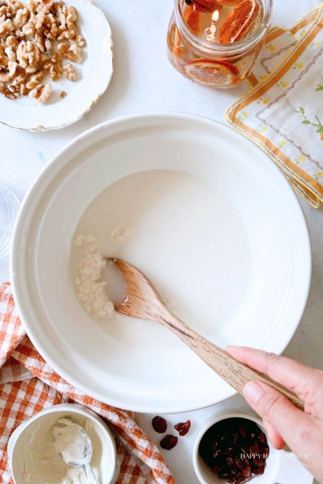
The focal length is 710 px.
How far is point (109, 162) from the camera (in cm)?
66.9
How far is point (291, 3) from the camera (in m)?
0.709
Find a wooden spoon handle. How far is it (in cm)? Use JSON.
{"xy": [223, 361], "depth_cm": 57.0}
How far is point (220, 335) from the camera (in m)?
0.692
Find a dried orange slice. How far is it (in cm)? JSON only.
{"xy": [211, 72], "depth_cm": 67.2}
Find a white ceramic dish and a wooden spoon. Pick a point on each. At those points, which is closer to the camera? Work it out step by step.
White ceramic dish: at (175, 241), depth ≈ 69.7 cm
Wooden spoon: at (206, 350), depth ≈ 59.1 cm
Comparison: 59.1 < 69.7
Closer: wooden spoon
